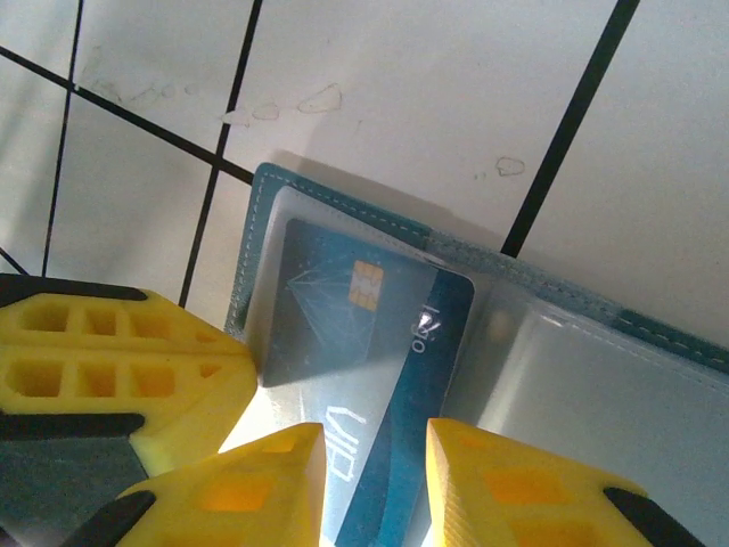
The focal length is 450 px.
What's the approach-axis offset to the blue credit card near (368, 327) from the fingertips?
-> 25 millimetres
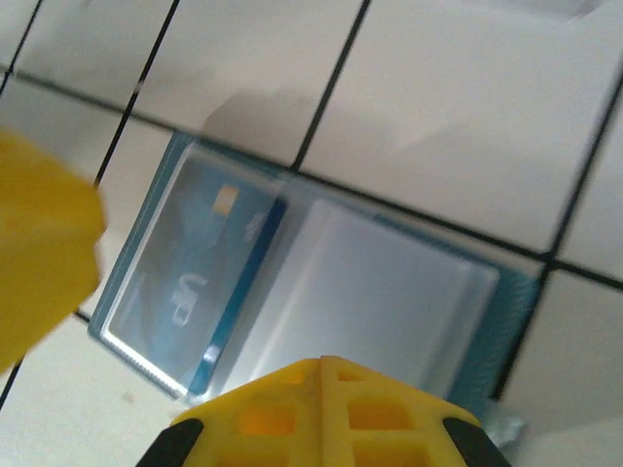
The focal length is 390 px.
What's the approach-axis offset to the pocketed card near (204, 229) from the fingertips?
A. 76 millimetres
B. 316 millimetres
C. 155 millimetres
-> A. 76 millimetres
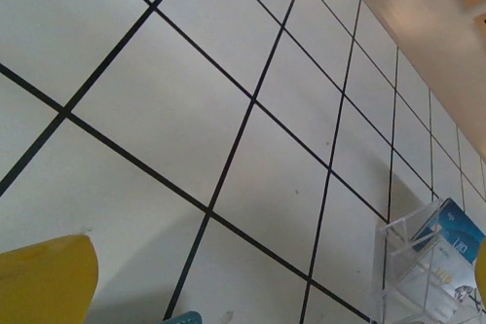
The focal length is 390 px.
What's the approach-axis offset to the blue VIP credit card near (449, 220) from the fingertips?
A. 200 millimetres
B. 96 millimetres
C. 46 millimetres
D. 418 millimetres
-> A. 200 millimetres
